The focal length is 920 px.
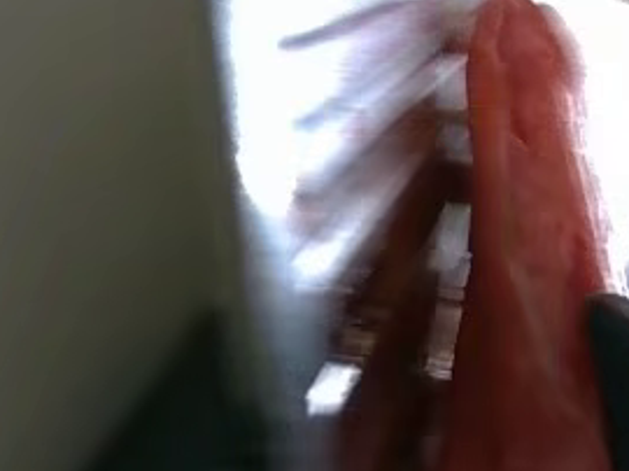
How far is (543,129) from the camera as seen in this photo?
11.5 centimetres

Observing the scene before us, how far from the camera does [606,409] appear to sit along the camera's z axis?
0.292 ft

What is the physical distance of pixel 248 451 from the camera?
0.068 meters

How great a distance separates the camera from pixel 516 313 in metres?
0.098

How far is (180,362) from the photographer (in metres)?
0.074

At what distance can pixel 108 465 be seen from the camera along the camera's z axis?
6.7 cm
